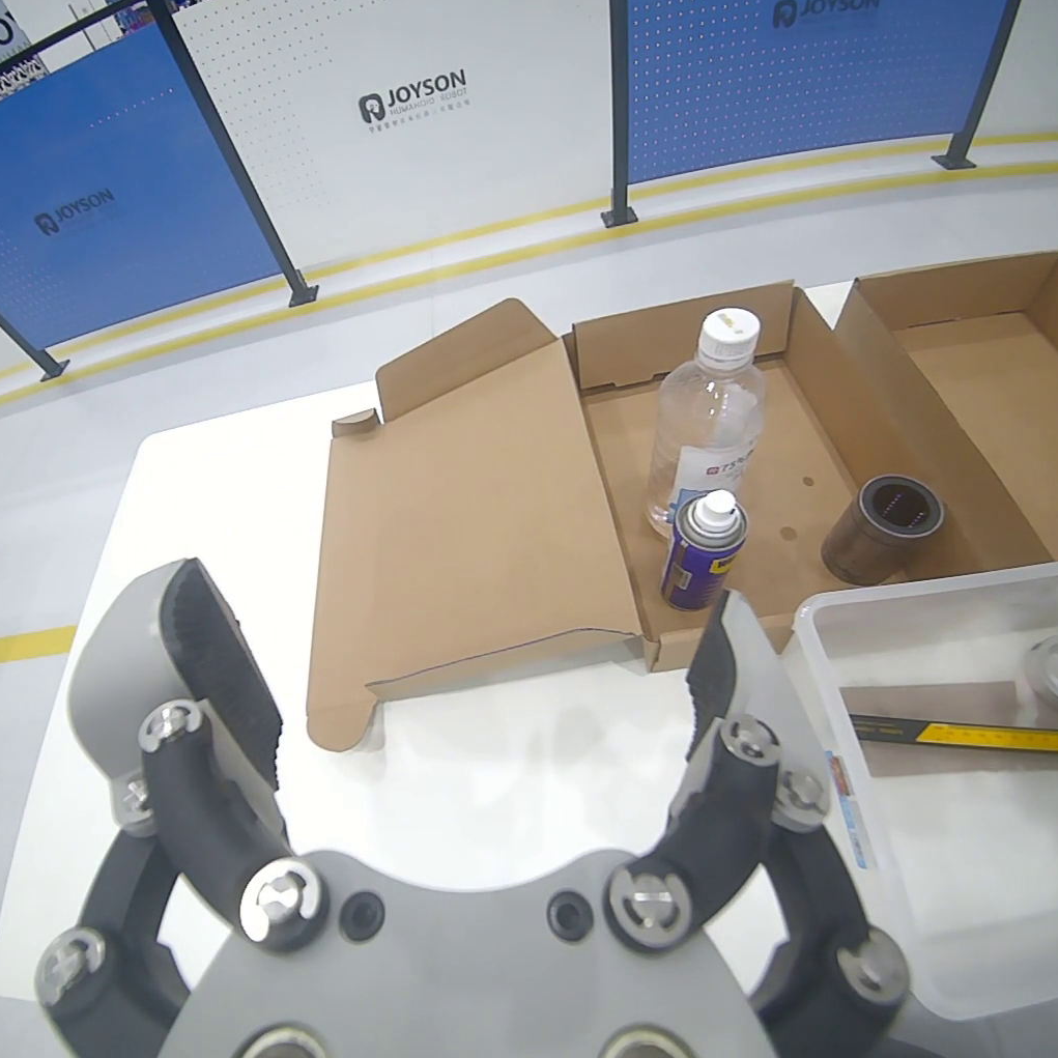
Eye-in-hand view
- Could you tell me the width of the dark cylindrical sleeve at pixel (880,533)? Answer in cm. No need to be exact.
- ~5 cm.
- Tell me how long the dark cylindrical sleeve at pixel (880,533) is, end to end. Answer in cm. No need to be exact.
- ~8 cm.
- Find the distance between the spray can at pixel (703,558) and the camera. Answer in cm. No need to be exact.
- ~32 cm.
